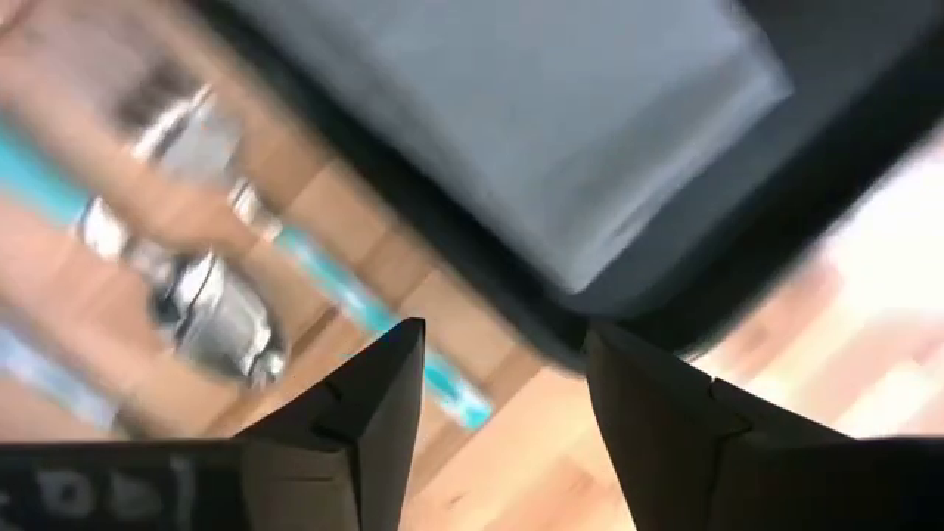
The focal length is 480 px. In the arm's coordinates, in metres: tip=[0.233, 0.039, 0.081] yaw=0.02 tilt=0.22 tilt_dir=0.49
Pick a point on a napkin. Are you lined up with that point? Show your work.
Napkin: at (590, 118)
Where the gripper would land: (457, 262)
Offset right in the picture: about 0.053 m
Offset up in the picture: about 0.055 m
Picture right, in the arm's axes = (cos(yaw), sin(yaw)) = (cos(0.02), sin(0.02)) = (1.000, 0.020)
Picture up, in the arm's axes = (-sin(yaw), cos(yaw)) = (-0.020, 1.000)
Move = offset right * picture right + offset up * picture up = 0.053 * (1.000, 0.020) + 0.055 * (-0.020, 1.000) = (0.052, 0.056) m
Goal = tip + move = (0.233, 0.039) + (0.052, 0.056) = (0.285, 0.095) m
Length of the move = sqrt(0.052^2 + 0.056^2) = 0.076 m
Lined up (within 0.02 m)? 0.076 >= 0.02, so no
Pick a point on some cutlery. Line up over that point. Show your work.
Cutlery: at (208, 297)
Where the gripper would land: (457, 262)
Offset right in the picture: about -0.095 m
Offset up in the picture: about -0.012 m
Picture right, in the arm's axes = (cos(yaw), sin(yaw)) = (cos(0.02), sin(0.02)) = (1.000, 0.020)
Picture up, in the arm's axes = (-sin(yaw), cos(yaw)) = (-0.020, 1.000)
Move = offset right * picture right + offset up * picture up = -0.095 * (1.000, 0.020) + (-0.012) * (-0.020, 1.000) = (-0.095, -0.014) m
Goal = tip + move = (0.233, 0.039) + (-0.095, -0.014) = (0.138, 0.025) m
Length of the move = sqrt((-0.095)^2 + (-0.014)^2) = 0.096 m
Lined up before moving (within 0.02 m)? 0.096 >= 0.02, so no
